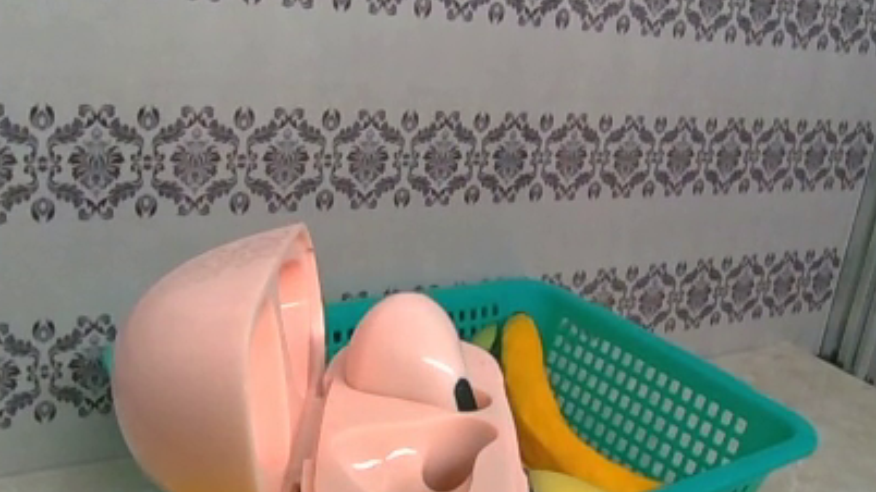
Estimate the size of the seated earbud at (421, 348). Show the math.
True size ≈ 1.2 cm
Opposite edges: (353, 335), (462, 357)
Apparent size = √((462 − 353)² + (357 − 335)²) = 111 px
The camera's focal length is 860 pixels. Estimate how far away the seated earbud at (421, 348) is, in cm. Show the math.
Distance = focal length × true size / apparent size = 860 × 1.2 / 111 = 9.3 cm
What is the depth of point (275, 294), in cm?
8.3
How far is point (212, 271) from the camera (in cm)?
7.9
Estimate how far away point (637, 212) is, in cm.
73.5
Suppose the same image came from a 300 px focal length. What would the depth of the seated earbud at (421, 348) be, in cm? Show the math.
Distance = focal length × true size / apparent size = 300 × 1.2 / 111 = 3.2 cm
